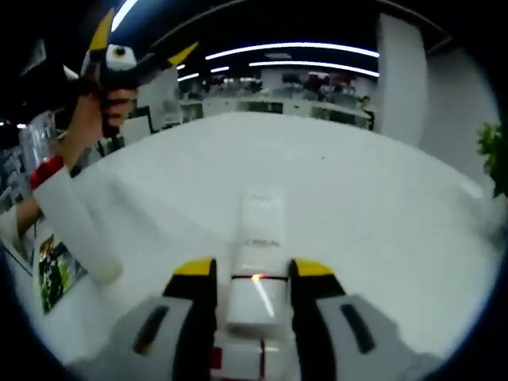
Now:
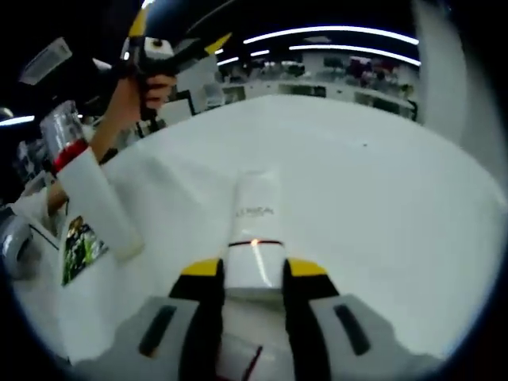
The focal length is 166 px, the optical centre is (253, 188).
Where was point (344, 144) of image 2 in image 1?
[305, 159]
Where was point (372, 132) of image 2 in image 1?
[331, 146]
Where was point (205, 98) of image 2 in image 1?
[164, 116]
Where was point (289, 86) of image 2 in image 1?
[246, 102]
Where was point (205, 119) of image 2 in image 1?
[167, 137]
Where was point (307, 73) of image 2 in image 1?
[265, 89]
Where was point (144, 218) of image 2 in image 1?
[121, 242]
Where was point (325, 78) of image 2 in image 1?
[282, 93]
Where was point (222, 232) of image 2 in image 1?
[204, 251]
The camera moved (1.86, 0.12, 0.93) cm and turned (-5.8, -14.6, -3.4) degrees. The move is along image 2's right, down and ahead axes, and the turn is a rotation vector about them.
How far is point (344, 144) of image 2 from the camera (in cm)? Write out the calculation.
In image 1: (305, 159)
Lens distortion: too large to triangulate
Depth ≈ 27.0 cm
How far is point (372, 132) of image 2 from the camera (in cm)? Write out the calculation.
In image 1: (331, 146)
Lens distortion: too large to triangulate
Depth ≈ 31.7 cm
